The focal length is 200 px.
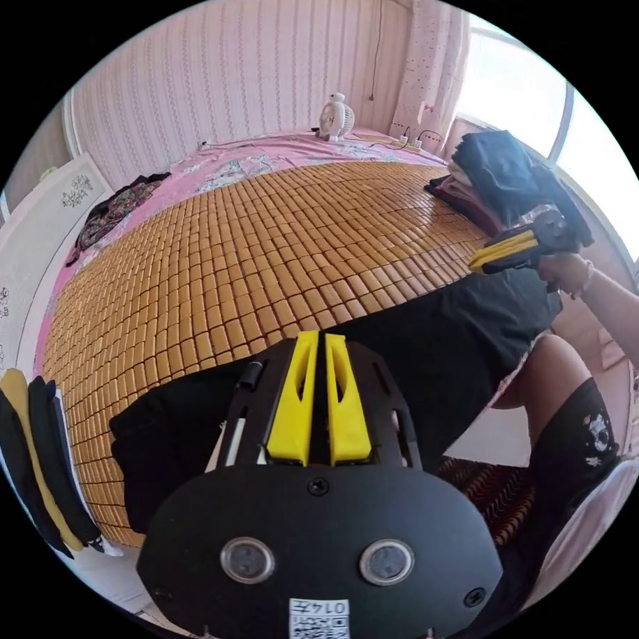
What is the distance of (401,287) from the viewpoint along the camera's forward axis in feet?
0.942

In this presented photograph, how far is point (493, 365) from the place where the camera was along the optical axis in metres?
0.212

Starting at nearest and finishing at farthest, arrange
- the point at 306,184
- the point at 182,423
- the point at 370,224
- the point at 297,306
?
the point at 182,423
the point at 297,306
the point at 370,224
the point at 306,184

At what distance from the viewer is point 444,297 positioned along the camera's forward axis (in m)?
0.271

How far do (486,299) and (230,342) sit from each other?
41.5 centimetres

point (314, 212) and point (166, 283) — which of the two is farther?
point (314, 212)

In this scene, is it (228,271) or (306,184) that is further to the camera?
(306,184)

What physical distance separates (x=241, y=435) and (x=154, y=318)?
12.27 inches

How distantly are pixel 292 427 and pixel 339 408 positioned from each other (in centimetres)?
2.0

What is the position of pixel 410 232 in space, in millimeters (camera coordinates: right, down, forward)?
(189, -183, 364)

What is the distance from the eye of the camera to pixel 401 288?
28.6 cm

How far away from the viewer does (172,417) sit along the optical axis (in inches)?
6.60

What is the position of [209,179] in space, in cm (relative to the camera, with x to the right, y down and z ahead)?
(-41.4, -53.4, 56.8)

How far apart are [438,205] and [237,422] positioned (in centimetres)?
65.4

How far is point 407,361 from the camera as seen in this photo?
0.713ft

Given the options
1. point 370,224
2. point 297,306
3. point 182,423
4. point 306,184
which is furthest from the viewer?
point 306,184

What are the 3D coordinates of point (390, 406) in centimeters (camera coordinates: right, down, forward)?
(2.9, 3.5, 7.2)

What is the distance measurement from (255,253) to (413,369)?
11.97 inches

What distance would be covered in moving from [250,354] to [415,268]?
0.963 feet

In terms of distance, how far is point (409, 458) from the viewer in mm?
53

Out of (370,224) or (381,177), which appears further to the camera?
(381,177)

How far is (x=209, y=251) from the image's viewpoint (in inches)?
12.97

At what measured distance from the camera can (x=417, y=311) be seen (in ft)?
0.846
